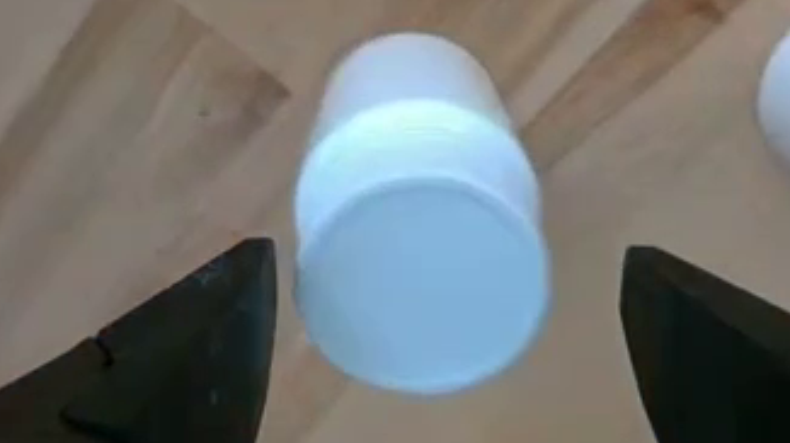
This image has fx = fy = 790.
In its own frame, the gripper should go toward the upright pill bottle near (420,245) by 0.006 meters to the left and 0.011 meters up.
